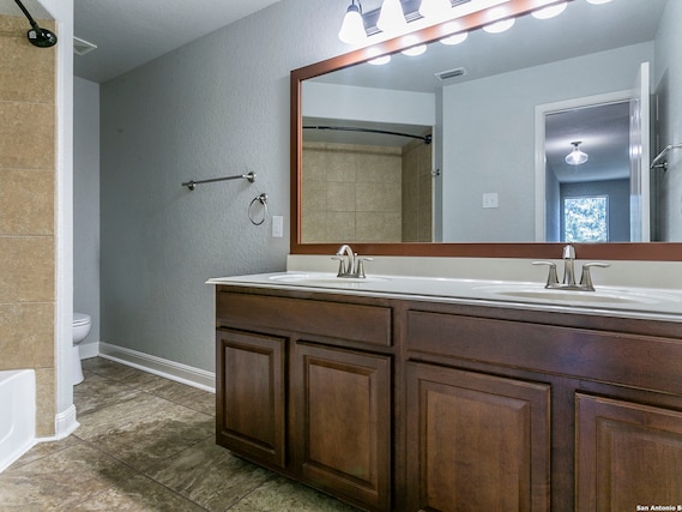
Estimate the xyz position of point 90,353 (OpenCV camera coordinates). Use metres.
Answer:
(-2.06, 0.80, 3.31)

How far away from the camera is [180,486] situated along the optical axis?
60.2 inches

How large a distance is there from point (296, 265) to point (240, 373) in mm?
687

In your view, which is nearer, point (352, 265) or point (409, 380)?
point (409, 380)

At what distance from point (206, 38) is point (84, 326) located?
2.08 m

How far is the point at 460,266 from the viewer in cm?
160

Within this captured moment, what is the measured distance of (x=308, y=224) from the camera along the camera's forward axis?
6.82 ft

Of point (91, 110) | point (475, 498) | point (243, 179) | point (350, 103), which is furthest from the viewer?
point (91, 110)

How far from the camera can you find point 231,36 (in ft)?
7.94

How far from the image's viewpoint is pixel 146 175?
2956 mm

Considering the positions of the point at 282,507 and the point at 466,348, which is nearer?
the point at 466,348

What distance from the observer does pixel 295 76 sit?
2087mm

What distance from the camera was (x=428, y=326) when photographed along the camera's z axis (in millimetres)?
1118

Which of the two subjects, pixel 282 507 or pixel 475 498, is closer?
pixel 475 498

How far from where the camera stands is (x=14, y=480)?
62.2 inches

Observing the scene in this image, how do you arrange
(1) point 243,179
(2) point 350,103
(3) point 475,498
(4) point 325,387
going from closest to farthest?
(3) point 475,498, (4) point 325,387, (2) point 350,103, (1) point 243,179

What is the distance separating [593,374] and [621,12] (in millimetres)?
1256

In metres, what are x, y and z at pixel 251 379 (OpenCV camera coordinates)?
(-0.35, 0.48, 1.55)

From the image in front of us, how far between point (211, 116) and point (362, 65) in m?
1.13

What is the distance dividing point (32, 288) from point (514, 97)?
235 cm

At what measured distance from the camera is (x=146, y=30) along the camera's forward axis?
2.52 meters

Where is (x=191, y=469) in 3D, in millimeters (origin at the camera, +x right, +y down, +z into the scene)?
(-619, 885, 1646)

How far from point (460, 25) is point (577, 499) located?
1.67 metres
